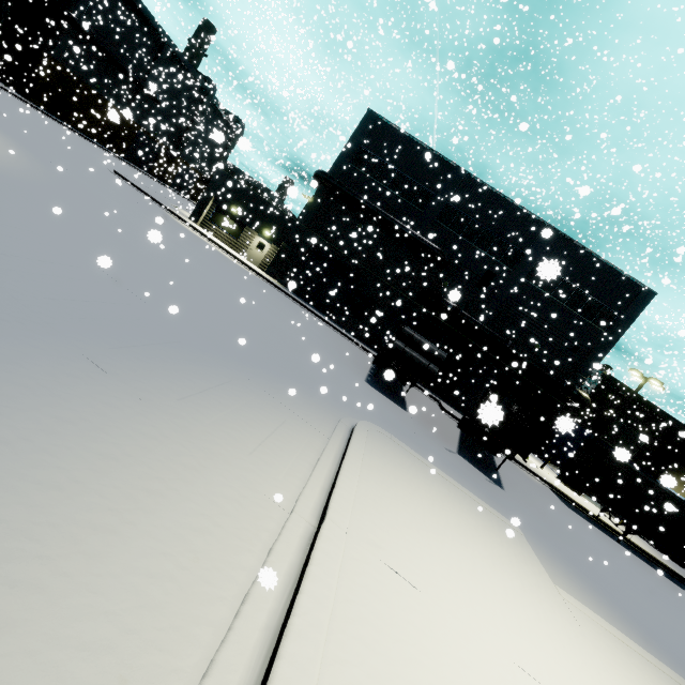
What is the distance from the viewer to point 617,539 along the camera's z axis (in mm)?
20141

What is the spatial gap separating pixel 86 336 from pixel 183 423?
215cm

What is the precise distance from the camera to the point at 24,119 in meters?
22.8

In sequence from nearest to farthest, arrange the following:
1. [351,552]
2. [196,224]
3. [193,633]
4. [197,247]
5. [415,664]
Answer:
[193,633]
[415,664]
[351,552]
[197,247]
[196,224]

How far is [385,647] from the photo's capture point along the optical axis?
10.9ft

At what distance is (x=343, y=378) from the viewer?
1350 centimetres

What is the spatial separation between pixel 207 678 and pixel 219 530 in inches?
53.2

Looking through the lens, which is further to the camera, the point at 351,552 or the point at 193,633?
the point at 351,552

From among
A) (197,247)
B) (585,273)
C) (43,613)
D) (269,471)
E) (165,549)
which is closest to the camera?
(43,613)

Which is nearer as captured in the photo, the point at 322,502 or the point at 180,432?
the point at 180,432

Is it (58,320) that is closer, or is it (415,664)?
(415,664)

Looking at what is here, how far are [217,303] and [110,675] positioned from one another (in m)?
10.7

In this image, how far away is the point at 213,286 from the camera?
45.2ft

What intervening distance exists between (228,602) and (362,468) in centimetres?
382

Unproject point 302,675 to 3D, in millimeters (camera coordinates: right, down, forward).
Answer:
(-304, 2525, 2594)

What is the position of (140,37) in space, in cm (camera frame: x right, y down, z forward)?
(-2382, -3595, 4044)

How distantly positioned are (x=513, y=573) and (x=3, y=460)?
8.01 metres

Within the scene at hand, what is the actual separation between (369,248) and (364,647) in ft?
85.3

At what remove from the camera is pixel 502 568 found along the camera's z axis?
6520 millimetres

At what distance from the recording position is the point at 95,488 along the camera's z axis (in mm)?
3236

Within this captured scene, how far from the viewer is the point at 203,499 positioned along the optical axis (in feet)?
12.9

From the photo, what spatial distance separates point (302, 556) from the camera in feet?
13.1

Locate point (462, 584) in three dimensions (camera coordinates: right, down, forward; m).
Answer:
(1.82, 3.66, 5.17)
